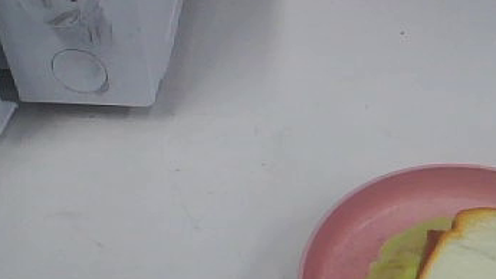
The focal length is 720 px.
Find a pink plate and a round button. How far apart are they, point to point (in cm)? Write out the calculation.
Pink plate: pixel (403, 200), depth ≈ 46.1 cm
Round button: pixel (79, 71), depth ≈ 48.5 cm
Offset across the image ≈ 23.2 cm
Depth offset = 48.5 − 46.1 = 2.4 cm
Straight-line distance = √(offset across the image² + depth offset²) = √(23.2² + 2.4²) = 23.3 cm
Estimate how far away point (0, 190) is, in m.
0.474
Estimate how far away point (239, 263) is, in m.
0.443
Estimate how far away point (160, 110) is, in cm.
53.3
